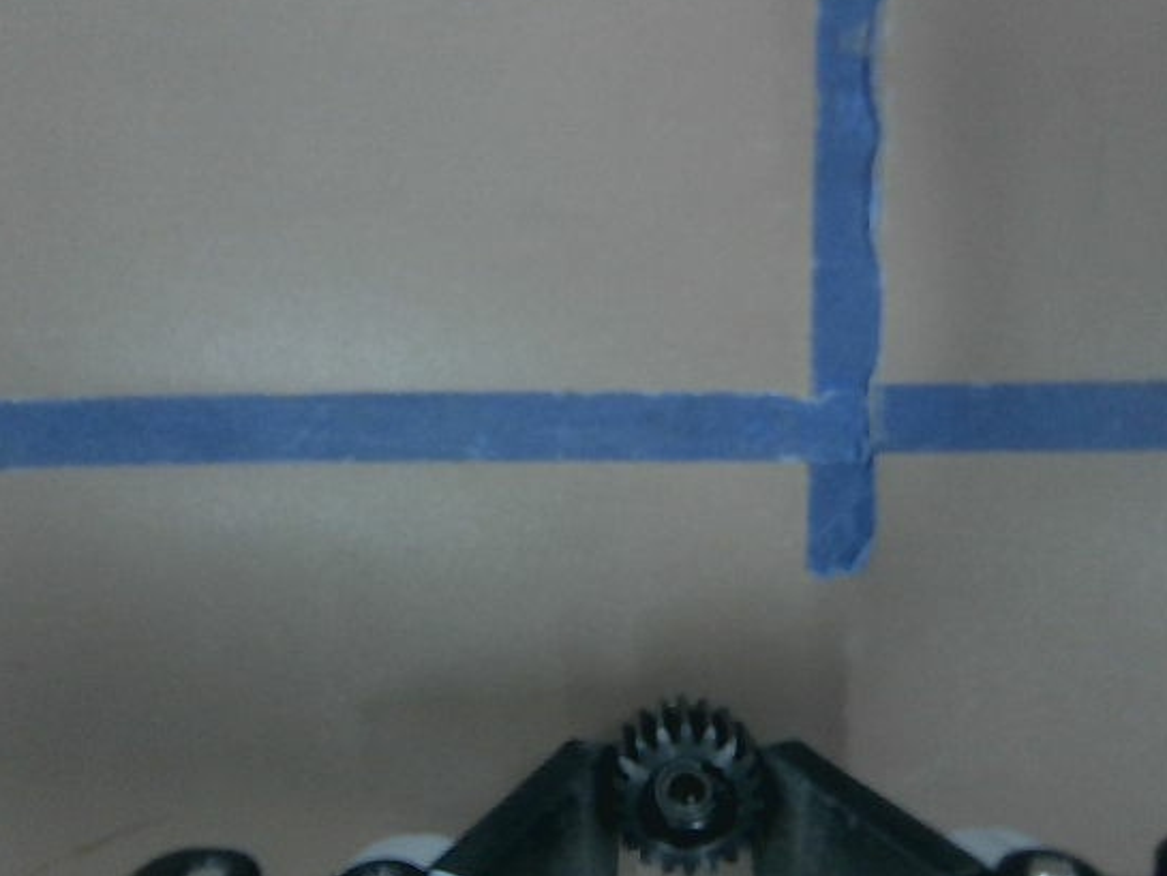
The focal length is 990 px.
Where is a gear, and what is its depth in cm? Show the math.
Position in the image: (692, 787)
Endpoints: (617, 787), (765, 787)
Size in pixels = 765 - 617 = 148 px
True size ≈ 2.0 cm
Depth = focal length · true size / size in pixels = 990 · 2.0 / 148 = 13.4 cm
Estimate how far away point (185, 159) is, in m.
0.140
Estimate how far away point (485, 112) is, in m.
0.139
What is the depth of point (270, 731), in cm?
14.9
